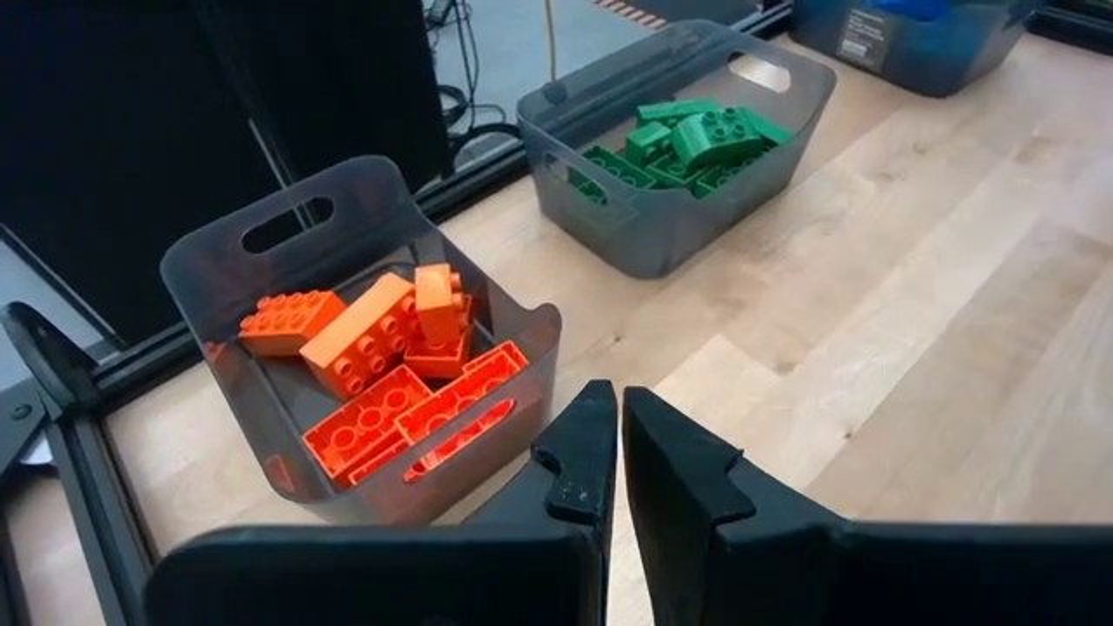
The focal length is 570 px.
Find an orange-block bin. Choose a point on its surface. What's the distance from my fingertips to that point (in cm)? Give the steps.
Where the fingertips would meet: at (613, 419), depth ≈ 11.0 cm
Orange-block bin: at (353, 440), depth ≈ 28.4 cm
Forward = object depth - fingertip depth = 28.4 - 11.0 = 17.4 cm
Right of the fingertips ≈ -11.5 cm
Down from the fingertips ≈ 4.2 cm
Total distance = sqrt(forward^2 + right^2 + down^2) = sqrt(17.4^2 + (-11.5)^2 + 4.2^2) = 21.3 cm
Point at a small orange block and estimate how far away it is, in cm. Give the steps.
Pixel: (442, 319)
Edges: (432, 265), (448, 342)
Apparent size = sqrt((448 - 432)^2 + (342 - 265)^2) = 79 px
Real size ≈ 4.3 cm
Distance from the camera = focal length * real size / apparent size = 570 * 4.3 / 79 = 31.0 cm
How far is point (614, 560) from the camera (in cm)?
26.7
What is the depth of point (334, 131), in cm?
145.1
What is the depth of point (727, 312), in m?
0.36
